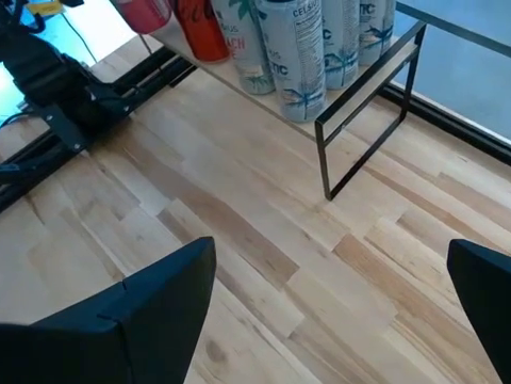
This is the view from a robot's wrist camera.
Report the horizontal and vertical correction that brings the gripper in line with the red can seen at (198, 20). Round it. left by 6 inches / up by 4 inches
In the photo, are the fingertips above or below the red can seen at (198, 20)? below
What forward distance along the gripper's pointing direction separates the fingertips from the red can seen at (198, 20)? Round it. 14 inches
